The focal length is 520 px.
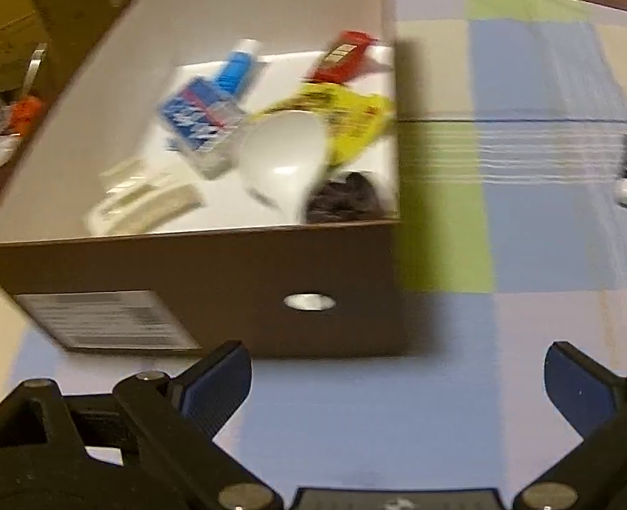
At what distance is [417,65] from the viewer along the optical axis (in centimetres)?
46.1

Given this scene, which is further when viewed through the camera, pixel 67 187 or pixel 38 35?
pixel 38 35

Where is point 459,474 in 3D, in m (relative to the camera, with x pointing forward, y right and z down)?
(0.249, 0.073, 0.116)

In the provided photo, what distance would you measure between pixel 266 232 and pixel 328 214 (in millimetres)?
120

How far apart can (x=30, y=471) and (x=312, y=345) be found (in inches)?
9.03

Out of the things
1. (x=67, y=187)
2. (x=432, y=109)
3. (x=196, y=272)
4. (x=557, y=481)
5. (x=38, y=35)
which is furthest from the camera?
(x=38, y=35)

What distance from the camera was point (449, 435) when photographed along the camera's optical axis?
26.3 centimetres

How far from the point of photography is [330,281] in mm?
237

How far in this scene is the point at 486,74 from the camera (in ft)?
1.435

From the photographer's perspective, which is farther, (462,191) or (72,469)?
(462,191)

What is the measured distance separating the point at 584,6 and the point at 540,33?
0.308ft

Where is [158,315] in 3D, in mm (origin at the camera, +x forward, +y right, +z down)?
(272, -84, 33)

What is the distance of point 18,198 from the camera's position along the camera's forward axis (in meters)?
0.295

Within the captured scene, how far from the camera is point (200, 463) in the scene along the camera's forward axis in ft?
0.235

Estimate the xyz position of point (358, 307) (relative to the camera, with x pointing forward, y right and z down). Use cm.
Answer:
(25.4, 2.2, 2.6)

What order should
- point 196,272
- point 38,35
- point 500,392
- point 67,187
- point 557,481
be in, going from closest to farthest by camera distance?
point 557,481, point 196,272, point 500,392, point 67,187, point 38,35

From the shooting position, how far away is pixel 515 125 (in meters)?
0.393

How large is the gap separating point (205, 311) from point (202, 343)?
0.127 ft

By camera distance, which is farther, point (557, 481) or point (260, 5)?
point (260, 5)

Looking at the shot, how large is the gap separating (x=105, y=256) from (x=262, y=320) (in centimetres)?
8.7

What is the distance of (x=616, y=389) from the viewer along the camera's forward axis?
8.8 cm

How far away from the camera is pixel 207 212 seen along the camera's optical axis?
0.391 m

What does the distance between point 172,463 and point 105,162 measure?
14.78 inches
